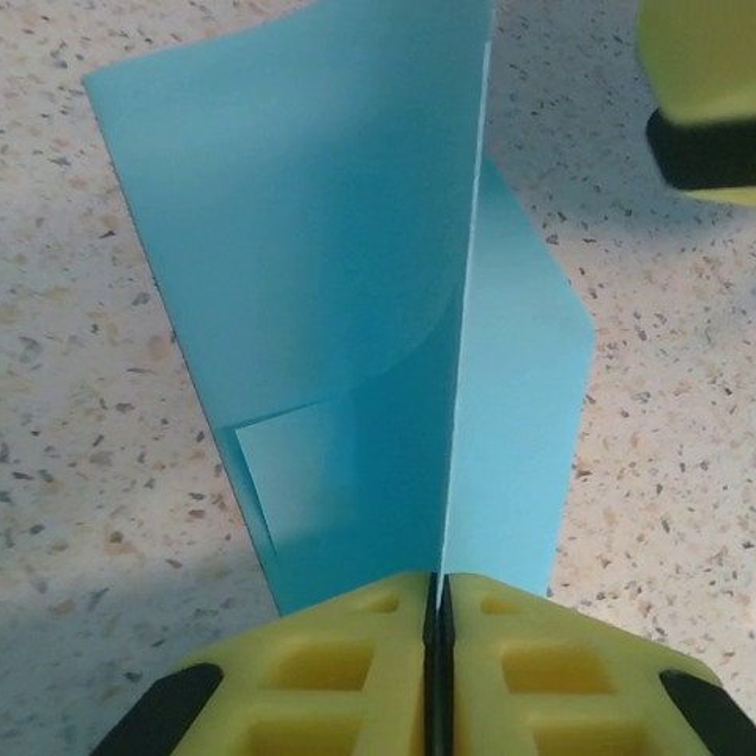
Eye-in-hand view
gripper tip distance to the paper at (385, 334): 0.061 metres.
